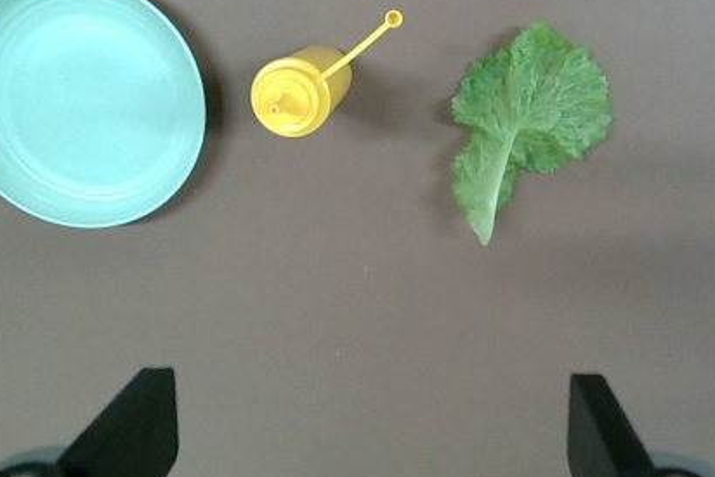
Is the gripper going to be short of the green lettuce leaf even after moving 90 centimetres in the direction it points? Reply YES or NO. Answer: NO
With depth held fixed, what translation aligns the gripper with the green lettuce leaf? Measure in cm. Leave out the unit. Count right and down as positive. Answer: 10, -5
